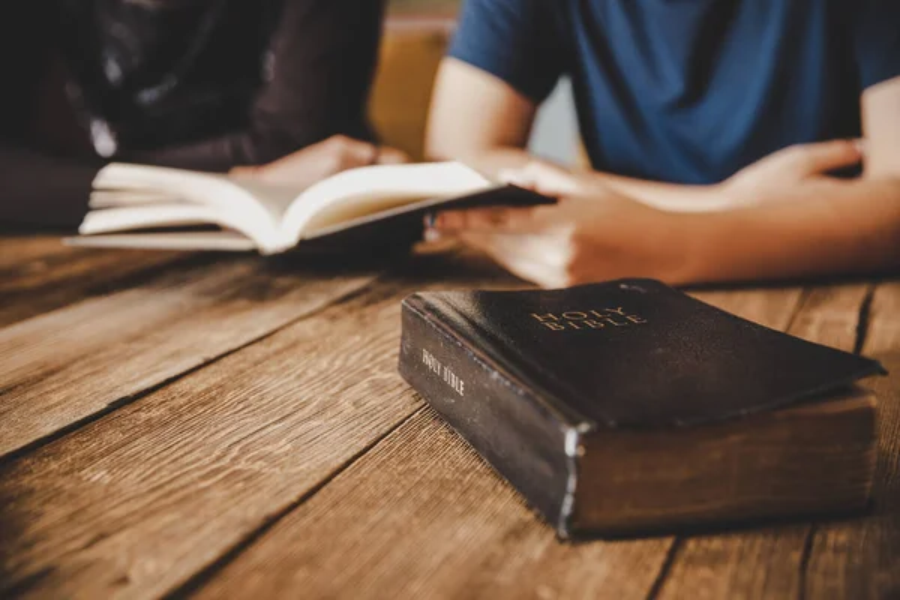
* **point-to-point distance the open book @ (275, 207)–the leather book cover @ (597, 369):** 0.284 meters
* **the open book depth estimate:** 0.712 meters
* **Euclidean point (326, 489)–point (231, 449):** 0.054 meters
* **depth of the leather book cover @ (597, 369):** 0.495 meters
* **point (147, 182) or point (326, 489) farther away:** point (147, 182)
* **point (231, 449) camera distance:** 0.536 meters
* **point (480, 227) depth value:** 0.748 meters
